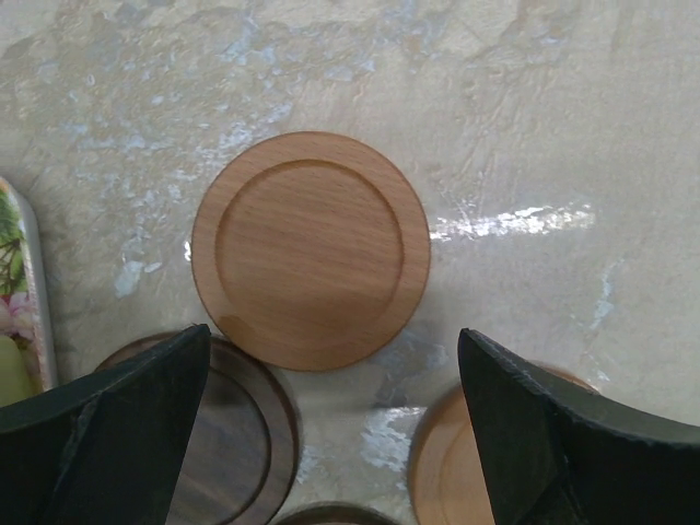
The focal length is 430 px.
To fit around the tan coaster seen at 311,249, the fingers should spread 9.0 cm.
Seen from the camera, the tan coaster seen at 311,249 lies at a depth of 16.2 cm.
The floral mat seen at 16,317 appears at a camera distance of 16.3 cm.
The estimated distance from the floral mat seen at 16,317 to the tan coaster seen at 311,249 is 11.7 cm.
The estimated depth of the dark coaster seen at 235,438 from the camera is 16.5 cm.
